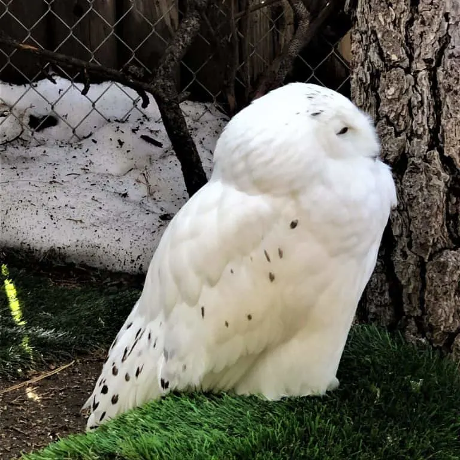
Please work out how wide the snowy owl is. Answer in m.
0.25
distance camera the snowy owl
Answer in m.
1.21
